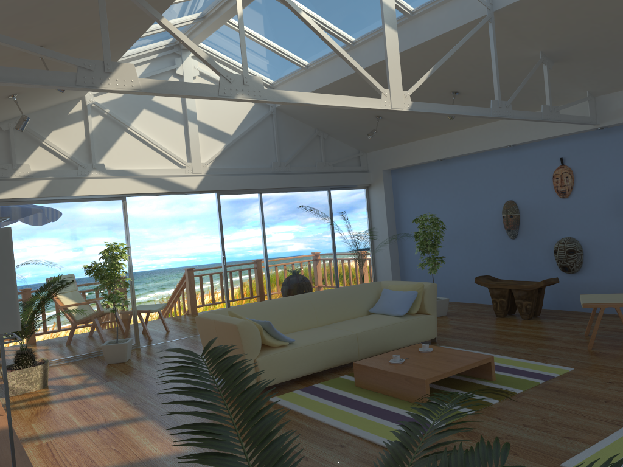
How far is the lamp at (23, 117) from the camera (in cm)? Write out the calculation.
Opposite edges: (15, 93), (23, 131)
Physical size ≈ 37.5 cm
Size in pixels = √((23 − 15)² + (131 − 93)²) = 39 px
Focal length ≈ 540 px
Distance from the camera = focal length × physical size ÷ size in pixels = 540 × 37.5 ÷ 39 = 519.2 cm
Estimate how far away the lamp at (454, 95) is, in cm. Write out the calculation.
Opposite edges: (455, 90), (450, 120)
Physical size ≈ 37.8 cm
Size in pixels = √((455 − 450)² + (120 − 90)²) = 30 px
Distance from the camera = focal length × physical size ÷ size in pixels = 540 × 37.8 ÷ 30 = 680.4 cm
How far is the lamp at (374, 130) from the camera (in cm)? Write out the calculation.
Opposite edges: (380, 115), (368, 139)
Physical size ≈ 38.3 cm
Size in pixels = √((380 − 368)² + (139 − 115)²) = 27 px
Distance from the camera = focal length × physical size ÷ size in pixels = 540 × 38.3 ÷ 27 = 766.0 cm
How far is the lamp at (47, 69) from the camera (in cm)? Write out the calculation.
Opposite edges: (39, 57), (63, 92)
Physical size ≈ 32.3 cm
Size in pixels = √((63 − 39)² + (92 − 57)²) = 42 px
Distance from the camera = focal length × physical size ÷ size in pixels = 540 × 32.3 ÷ 42 = 415.3 cm
